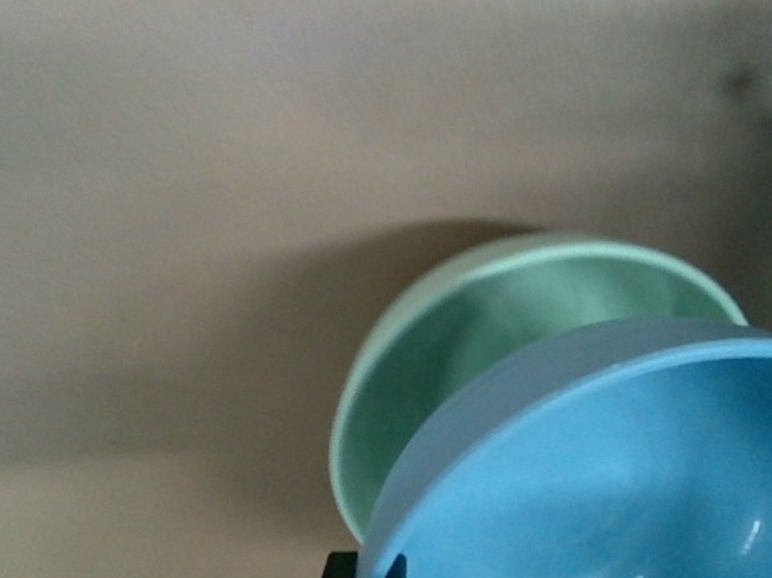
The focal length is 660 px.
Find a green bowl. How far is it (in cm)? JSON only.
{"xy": [452, 353], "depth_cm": 22.8}
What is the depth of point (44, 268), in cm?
20.3
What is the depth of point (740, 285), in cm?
23.7
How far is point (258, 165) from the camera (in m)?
0.196
